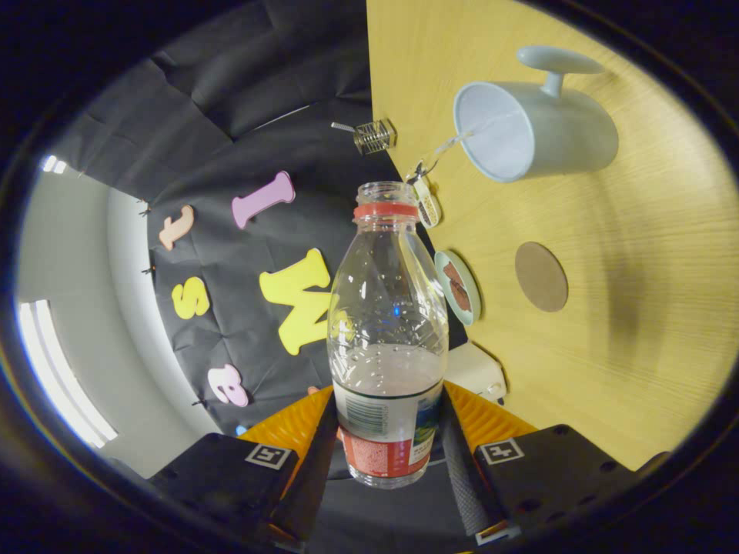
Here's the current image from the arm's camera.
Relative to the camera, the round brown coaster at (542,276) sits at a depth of 22.4 centimetres.
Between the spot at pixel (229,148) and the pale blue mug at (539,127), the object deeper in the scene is the spot at pixel (229,148).
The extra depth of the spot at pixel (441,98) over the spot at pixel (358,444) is 12.7 centimetres.
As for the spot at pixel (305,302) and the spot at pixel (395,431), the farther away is the spot at pixel (305,302).
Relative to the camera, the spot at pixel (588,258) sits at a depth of 14.6 centimetres.
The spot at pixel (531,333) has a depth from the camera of 28.7 centimetres.
